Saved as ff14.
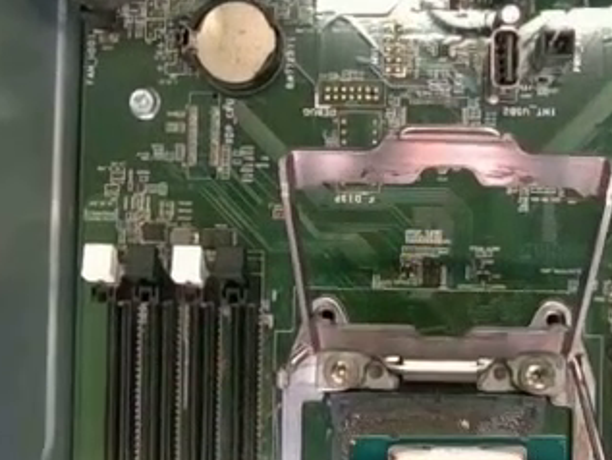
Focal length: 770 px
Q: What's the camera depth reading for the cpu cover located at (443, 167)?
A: ~18.8 cm
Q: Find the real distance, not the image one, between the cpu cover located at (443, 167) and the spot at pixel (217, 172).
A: ~5.6 cm
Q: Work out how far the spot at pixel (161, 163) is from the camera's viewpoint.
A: ~19.7 cm
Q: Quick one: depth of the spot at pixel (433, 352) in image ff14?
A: ~18.0 cm
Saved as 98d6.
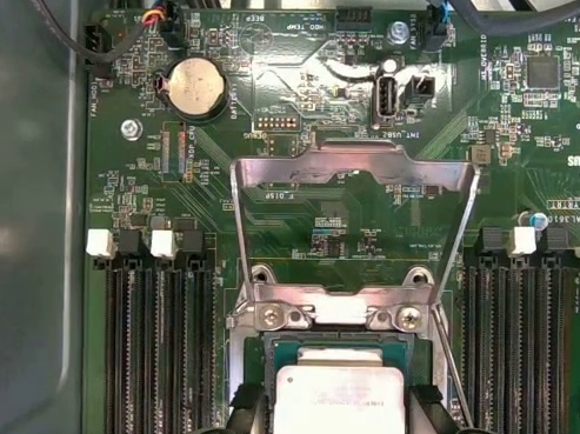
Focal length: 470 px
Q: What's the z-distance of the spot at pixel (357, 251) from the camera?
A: ~16.3 cm
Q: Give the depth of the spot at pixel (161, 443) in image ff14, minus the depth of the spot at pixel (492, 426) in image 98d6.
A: 3.6 cm
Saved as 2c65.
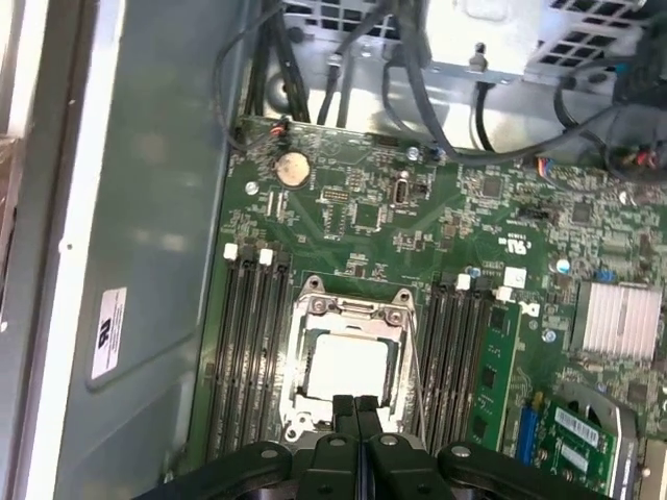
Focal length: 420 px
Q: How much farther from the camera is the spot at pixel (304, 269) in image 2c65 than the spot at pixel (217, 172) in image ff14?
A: 5.8 cm
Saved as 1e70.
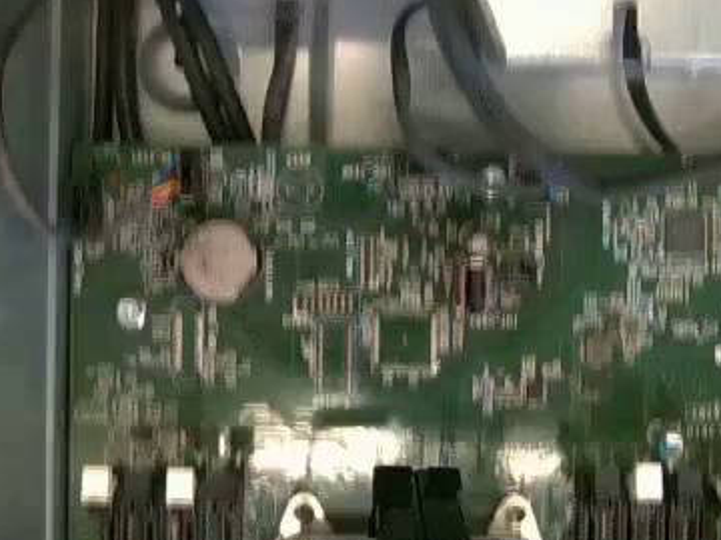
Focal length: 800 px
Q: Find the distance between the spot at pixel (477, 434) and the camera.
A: ~21.4 cm
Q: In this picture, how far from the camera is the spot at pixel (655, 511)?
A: ~21.2 cm
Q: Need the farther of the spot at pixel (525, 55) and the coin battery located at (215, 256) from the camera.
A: the coin battery located at (215, 256)
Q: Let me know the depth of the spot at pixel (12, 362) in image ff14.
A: ~17.7 cm
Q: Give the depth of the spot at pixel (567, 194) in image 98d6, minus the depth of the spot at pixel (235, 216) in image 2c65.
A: -9.3 cm
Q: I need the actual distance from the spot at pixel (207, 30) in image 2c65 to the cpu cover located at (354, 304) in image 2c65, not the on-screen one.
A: ~16.1 cm
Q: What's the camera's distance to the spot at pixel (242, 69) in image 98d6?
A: ~16.8 cm
